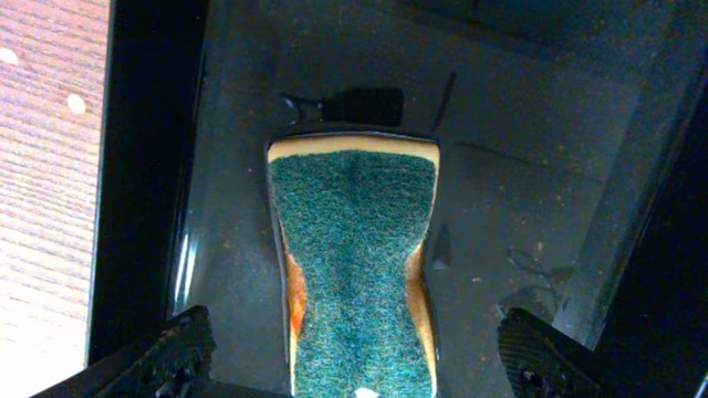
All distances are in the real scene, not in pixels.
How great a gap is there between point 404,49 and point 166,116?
0.084 metres

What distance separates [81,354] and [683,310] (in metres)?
0.235

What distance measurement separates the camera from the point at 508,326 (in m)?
0.092

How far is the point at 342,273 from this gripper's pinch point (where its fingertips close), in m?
0.020

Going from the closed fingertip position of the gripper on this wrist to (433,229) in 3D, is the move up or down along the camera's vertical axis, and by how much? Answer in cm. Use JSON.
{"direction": "up", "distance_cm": 2.2}

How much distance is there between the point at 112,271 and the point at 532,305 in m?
0.155

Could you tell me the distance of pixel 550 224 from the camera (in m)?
0.142

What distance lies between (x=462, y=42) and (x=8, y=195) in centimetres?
18.5

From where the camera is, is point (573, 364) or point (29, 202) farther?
point (29, 202)

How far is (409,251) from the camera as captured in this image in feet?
0.370

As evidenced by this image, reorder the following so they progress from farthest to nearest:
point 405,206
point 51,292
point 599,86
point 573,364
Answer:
point 51,292
point 599,86
point 405,206
point 573,364

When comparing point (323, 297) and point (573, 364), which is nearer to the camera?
point (573, 364)

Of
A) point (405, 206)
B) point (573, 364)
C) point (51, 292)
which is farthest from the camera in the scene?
point (51, 292)

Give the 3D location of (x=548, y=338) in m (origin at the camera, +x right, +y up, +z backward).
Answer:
(0.040, -0.029, -0.075)

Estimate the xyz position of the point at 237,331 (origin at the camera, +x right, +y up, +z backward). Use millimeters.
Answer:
(-51, -56, -153)

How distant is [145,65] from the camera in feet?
0.333

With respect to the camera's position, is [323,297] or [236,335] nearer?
[323,297]

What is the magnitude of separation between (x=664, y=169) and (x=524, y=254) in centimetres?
6.0

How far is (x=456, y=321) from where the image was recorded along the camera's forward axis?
151mm

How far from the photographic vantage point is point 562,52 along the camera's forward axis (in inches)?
5.02

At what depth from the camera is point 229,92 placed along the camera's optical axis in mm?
131

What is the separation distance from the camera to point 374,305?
11.4cm

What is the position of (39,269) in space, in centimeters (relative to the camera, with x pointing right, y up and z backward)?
(-13.3, -2.9, -14.8)

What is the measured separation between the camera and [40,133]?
136 millimetres

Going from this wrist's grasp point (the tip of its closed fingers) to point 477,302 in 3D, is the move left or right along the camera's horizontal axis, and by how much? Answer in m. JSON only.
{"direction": "right", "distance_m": 0.051}

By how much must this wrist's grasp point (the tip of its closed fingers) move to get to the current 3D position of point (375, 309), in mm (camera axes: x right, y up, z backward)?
(7, -1, -19)

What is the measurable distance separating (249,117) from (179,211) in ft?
0.151
